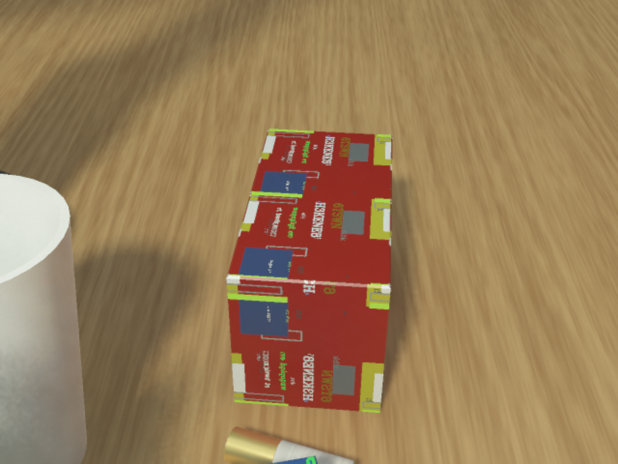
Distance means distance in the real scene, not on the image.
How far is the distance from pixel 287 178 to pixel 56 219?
0.117 metres

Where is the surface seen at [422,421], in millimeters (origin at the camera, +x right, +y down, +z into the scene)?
(48, 80, 341)

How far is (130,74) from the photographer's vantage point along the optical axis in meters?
0.621

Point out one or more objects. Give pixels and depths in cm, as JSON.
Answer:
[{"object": "box", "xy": [314, 273], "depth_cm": 31.0}]

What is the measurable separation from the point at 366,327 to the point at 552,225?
7.46 inches

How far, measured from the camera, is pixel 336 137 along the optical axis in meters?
0.398

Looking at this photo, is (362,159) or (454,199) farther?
(454,199)

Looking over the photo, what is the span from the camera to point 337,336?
32.1 centimetres

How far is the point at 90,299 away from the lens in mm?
404

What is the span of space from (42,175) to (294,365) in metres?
0.248

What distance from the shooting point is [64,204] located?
27.5 centimetres

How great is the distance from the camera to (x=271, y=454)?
31.0 centimetres

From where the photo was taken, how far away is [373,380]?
13.10 inches

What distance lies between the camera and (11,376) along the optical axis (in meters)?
0.264

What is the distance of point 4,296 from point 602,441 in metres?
0.240

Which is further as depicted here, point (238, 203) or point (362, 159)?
point (238, 203)

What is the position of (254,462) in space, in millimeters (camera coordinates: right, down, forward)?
(-21, 89, 311)

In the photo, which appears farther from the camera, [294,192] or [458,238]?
[458,238]
